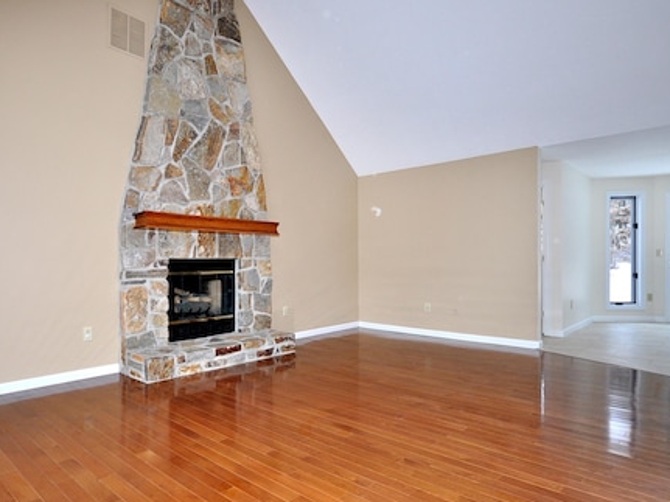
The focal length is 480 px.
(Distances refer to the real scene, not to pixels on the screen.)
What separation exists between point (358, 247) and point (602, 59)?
380cm

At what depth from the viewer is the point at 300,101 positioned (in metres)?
6.34

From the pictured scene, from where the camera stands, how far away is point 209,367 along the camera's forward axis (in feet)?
14.6

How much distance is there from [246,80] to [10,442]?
14.3 feet

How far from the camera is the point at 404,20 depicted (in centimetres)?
475

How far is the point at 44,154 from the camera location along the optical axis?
3811 mm

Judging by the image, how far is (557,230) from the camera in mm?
6888

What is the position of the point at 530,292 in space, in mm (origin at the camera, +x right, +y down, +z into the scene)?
(2222, 490, 5824)

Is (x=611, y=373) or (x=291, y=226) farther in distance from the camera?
(x=291, y=226)

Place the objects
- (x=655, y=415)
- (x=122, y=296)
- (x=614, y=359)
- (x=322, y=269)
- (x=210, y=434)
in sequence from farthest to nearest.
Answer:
(x=322, y=269)
(x=614, y=359)
(x=122, y=296)
(x=655, y=415)
(x=210, y=434)

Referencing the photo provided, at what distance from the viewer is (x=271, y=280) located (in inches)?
226

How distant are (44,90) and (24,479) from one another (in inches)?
121

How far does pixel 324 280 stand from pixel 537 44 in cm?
363

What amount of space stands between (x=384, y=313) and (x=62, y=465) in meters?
5.11

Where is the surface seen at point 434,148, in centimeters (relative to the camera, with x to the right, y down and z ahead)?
(123, -129, 631)

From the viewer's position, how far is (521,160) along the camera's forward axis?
589cm

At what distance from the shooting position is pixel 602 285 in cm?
831

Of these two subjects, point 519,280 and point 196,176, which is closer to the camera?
point 196,176

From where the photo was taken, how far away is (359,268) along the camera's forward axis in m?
7.26

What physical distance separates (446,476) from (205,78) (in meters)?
4.33

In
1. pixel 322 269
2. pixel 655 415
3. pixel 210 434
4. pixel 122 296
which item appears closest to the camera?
pixel 210 434

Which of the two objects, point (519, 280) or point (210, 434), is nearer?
point (210, 434)

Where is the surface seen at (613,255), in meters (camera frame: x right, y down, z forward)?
(4.54, 0.09, 8.52)
